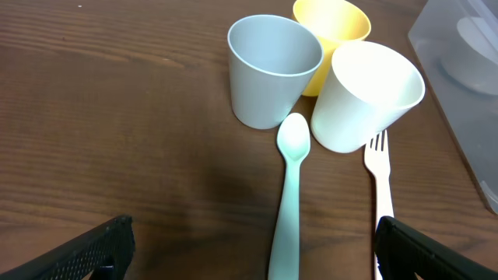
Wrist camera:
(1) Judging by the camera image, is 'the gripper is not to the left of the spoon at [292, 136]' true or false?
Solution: false
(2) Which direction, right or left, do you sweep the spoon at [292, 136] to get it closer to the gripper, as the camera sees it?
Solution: left
